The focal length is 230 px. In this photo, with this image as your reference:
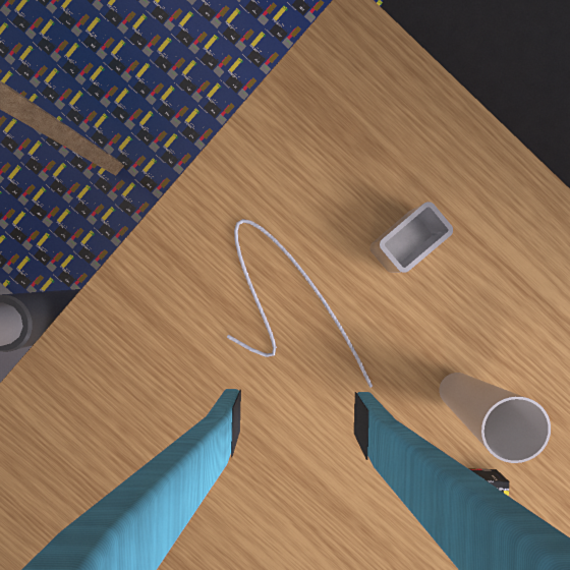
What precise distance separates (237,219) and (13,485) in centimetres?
58.1

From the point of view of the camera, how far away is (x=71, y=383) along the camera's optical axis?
14.99 inches

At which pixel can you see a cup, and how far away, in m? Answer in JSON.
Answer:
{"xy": [505, 424], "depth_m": 0.318}

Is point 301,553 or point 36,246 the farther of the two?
point 36,246

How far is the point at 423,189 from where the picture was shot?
360 millimetres

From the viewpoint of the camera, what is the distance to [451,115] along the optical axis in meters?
0.355

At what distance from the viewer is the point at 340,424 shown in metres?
0.379

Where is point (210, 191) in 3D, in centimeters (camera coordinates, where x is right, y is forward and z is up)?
(-11.7, 36.4, 14.6)

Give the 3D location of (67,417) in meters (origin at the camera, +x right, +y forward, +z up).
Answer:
(-0.358, 0.383, -0.219)

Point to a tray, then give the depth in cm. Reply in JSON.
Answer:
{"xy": [411, 238], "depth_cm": 36.1}

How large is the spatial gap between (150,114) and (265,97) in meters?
1.157

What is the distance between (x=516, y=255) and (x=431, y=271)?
0.440 feet

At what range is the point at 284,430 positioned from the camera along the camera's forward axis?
380 mm

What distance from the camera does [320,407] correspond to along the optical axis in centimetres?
37.8

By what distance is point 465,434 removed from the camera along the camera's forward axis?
1.237ft

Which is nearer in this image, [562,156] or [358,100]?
[358,100]

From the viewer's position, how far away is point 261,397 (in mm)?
378

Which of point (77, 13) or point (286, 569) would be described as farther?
point (77, 13)

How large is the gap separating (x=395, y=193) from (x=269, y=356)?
0.324 meters
